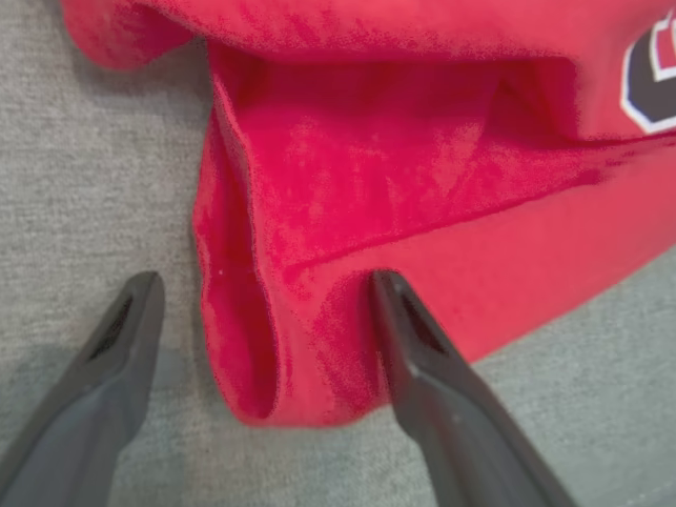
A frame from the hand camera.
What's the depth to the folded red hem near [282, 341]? 94 millimetres
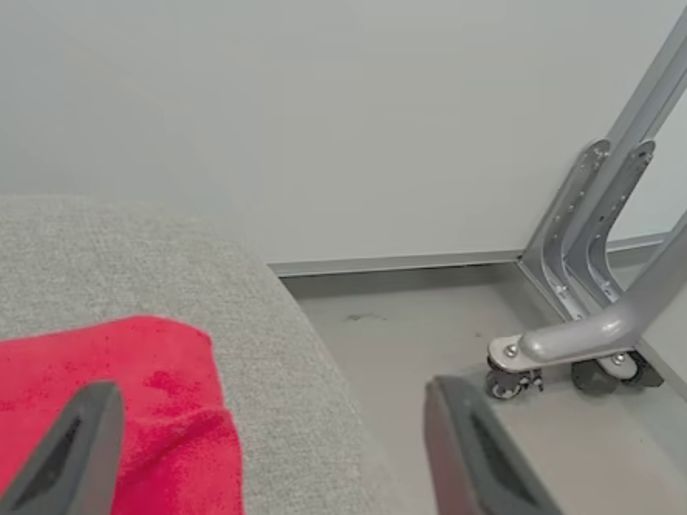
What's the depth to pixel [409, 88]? 750 millimetres
